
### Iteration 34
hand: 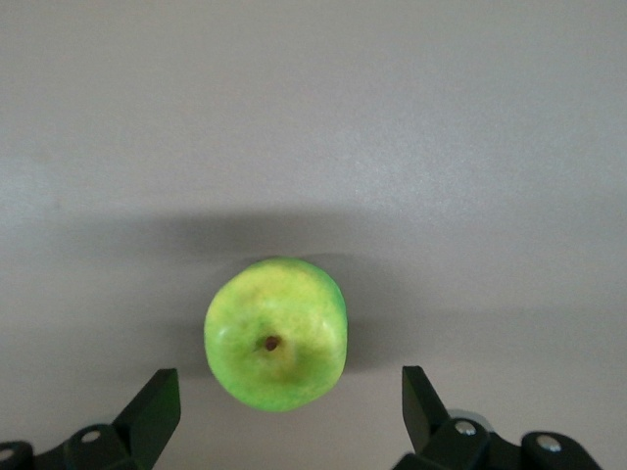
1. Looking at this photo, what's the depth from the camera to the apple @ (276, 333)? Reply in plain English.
I'd estimate 19.1 cm.
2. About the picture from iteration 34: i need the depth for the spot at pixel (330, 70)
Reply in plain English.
Approximately 23.4 cm.
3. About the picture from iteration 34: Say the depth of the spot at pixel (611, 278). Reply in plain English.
Estimated at 24.1 cm.

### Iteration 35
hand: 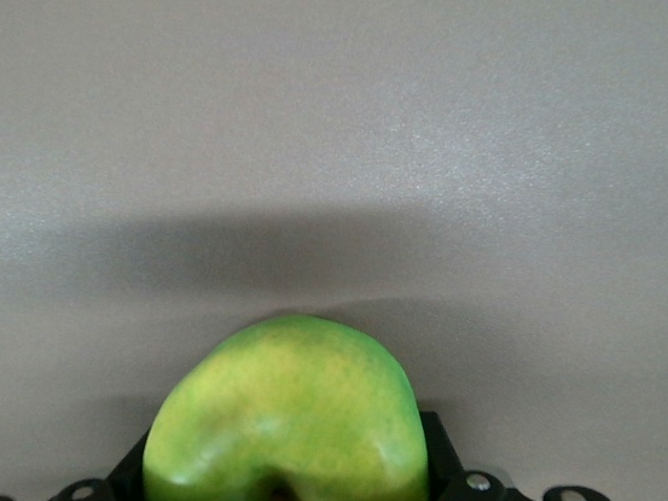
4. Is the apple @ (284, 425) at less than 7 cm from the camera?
No.
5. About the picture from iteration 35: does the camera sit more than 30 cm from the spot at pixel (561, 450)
No.
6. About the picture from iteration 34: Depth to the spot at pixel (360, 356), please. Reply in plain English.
Maybe 25.1 cm.
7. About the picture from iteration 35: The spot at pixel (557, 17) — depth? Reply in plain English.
Somewhere near 15.3 cm.
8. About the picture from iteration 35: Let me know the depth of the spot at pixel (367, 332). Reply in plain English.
Its depth is about 16.7 cm.
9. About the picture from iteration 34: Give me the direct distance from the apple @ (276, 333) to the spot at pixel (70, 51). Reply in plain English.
That's roughly 21.9 cm.
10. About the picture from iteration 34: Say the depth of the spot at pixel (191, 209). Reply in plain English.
About 24.5 cm from the camera.
